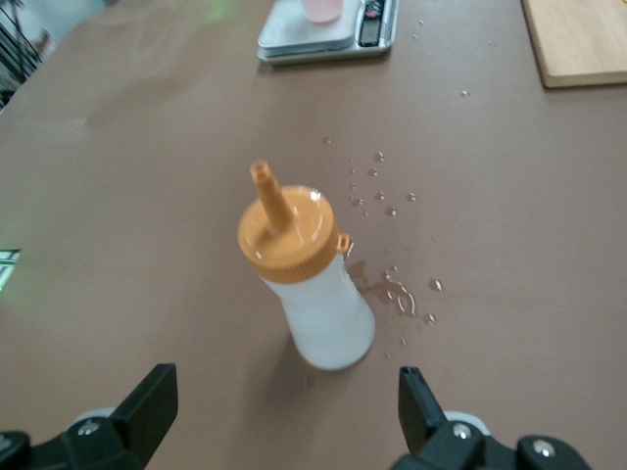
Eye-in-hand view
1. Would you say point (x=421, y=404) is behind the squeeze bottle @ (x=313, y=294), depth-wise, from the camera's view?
No.
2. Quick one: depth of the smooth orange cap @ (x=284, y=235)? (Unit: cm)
19.3 cm.
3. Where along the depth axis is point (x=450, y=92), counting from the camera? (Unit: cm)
47.1 cm.
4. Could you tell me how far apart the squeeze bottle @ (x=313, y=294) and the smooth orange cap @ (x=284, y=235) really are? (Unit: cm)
4.4 cm.
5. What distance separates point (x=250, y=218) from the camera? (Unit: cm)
20.5 cm.
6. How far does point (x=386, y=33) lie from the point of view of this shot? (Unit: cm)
53.7 cm.
